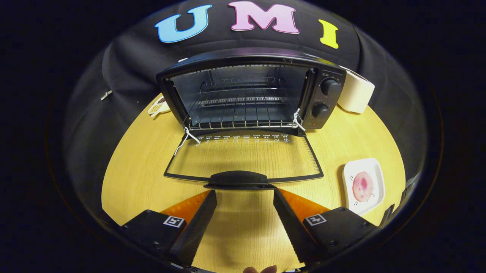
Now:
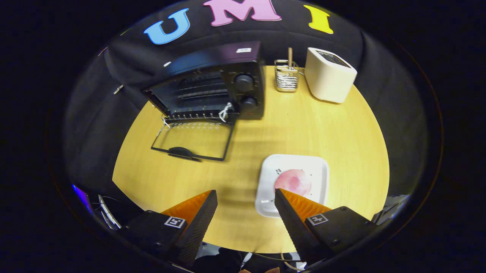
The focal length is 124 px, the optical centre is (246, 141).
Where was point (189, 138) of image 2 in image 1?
[231, 158]
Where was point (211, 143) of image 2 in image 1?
[272, 161]
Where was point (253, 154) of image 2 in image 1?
[326, 167]
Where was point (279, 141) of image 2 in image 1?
[340, 151]
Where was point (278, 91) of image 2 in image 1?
hidden
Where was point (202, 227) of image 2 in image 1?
on the gripper
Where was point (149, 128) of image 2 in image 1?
[149, 144]
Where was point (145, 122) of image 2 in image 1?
[142, 136]
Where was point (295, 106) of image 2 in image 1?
[334, 118]
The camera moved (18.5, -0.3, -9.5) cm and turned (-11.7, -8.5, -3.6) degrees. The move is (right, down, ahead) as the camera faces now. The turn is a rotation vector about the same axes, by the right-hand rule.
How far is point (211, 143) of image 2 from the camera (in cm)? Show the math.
Match in image 1: (272, 161)
Lens distortion: small
With the camera's turn undone = (272, 161) rotated by (11.7, 8.5, 3.6) degrees = (291, 138)
Shift in x = 291 − 211 = 80 px
Pixels from centre = 291 − 246 = 45 px
Depth = (focal length × move right − pixels from centre × move ahead) ÷ shift = (124 × 18.5 − 45 × (-9.5)) ÷ 80 = (2294 − (-427.5)) ÷ 80 = 2721.5 ÷ 80 = 34.0 cm
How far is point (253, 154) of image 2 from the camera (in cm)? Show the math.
Match in image 1: (326, 167)
Lens distortion: too large to triangulate
Depth ≈ 30.3 cm
